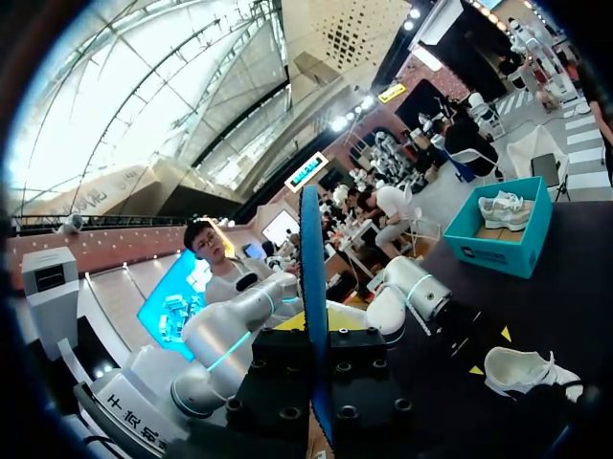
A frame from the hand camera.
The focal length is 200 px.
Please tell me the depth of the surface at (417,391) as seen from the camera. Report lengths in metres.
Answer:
0.38 meters
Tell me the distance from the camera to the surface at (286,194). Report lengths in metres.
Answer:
7.20 meters
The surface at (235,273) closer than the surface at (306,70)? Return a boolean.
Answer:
True
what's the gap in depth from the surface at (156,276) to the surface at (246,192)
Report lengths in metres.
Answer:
4.65 meters
